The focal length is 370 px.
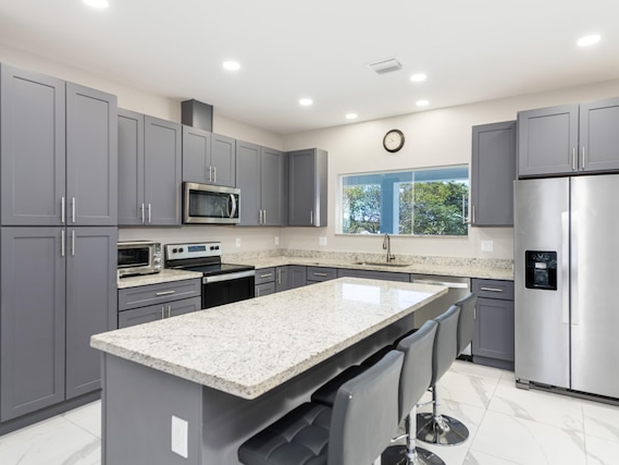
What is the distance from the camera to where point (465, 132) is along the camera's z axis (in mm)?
4119

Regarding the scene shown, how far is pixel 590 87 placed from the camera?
11.3 feet

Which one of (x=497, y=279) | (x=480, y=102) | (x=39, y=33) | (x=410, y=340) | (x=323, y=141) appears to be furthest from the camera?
(x=323, y=141)

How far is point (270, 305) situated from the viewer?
205 centimetres

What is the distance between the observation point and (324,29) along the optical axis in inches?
102

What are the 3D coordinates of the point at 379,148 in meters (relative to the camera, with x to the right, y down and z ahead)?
(0.91, -1.09, 4.75)

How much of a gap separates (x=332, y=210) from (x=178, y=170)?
2.18 m

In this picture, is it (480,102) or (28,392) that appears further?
(480,102)

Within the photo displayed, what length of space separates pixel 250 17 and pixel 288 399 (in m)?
2.34

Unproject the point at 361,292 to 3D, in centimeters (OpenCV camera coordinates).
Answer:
(35, 40, 244)

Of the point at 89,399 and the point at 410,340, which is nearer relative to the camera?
the point at 410,340

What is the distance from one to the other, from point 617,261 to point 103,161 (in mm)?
4019

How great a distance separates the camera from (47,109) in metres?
2.61

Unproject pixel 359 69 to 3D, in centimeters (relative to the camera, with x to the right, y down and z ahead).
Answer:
(44, -144, 322)

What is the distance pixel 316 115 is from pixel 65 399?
149 inches

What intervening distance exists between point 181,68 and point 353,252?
2.97 meters

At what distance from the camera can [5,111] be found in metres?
2.41

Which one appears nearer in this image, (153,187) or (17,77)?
(17,77)

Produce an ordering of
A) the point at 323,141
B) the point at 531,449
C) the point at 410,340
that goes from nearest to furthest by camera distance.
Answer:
the point at 410,340 → the point at 531,449 → the point at 323,141

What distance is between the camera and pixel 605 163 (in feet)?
9.57

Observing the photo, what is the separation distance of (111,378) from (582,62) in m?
3.94

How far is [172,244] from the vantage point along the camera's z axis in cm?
403

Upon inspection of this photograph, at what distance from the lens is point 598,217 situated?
2.76 meters
